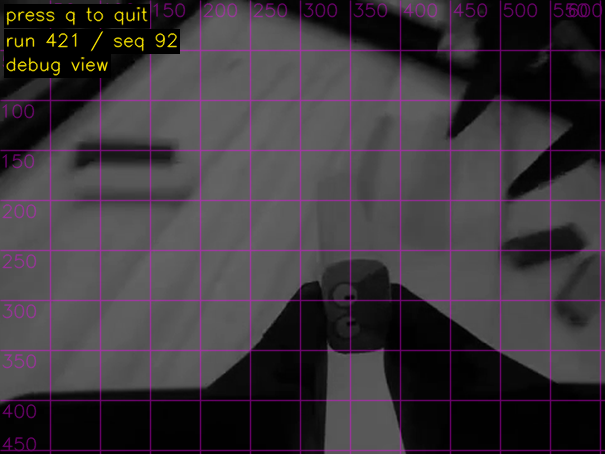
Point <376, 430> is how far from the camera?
~24.9 cm
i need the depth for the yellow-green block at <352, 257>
~9.1 cm
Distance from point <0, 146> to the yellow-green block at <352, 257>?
~32.6 cm
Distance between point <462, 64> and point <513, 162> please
~14.5 cm
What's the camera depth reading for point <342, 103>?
~42.8 cm
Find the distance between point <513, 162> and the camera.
~42.0 cm
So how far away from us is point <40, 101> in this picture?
~33.8 cm
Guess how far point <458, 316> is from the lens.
~30.4 cm
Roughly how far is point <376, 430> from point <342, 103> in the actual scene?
~31.1 cm
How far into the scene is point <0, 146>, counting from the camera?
~30.8 cm
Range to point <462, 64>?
~48.3 cm
